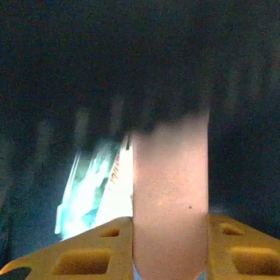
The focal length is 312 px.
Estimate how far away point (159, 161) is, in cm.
8.7
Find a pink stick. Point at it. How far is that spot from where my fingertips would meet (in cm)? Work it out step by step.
Where the fingertips would meet: pixel (176, 238), depth ≈ 9.4 cm
Pink stick: pixel (170, 184), depth ≈ 8.6 cm
Forward = object depth − fingertip depth = 8.6 − 9.4 = -0.8 cm
Right of the fingertips ≈ -0.2 cm
Down from the fingertips ≈ -1.8 cm
Straight-line distance = √(forward² + right² + down²) = √((-0.8)² + (-0.2)² + (-1.8)²) = 2.0 cm
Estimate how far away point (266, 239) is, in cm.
7.6
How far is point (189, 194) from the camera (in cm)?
8.6
